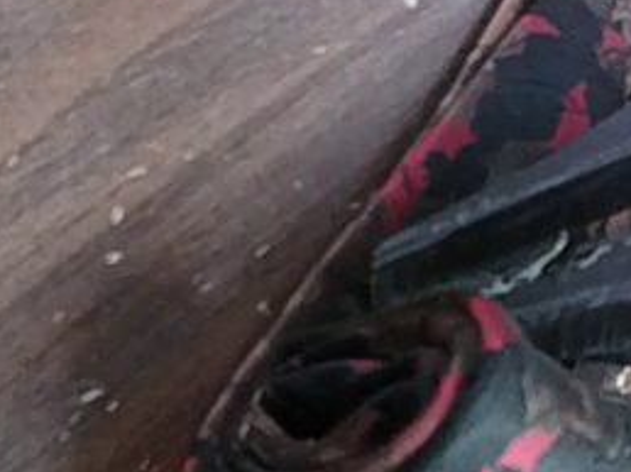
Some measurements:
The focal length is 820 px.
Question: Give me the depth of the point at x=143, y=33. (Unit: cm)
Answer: 13.6

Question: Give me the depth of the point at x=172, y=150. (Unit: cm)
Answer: 13.4

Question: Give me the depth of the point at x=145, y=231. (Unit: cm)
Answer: 12.9

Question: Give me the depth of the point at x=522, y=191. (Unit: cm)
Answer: 12.1

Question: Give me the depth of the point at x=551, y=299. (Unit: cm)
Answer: 10.3

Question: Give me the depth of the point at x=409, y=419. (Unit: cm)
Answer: 7.9

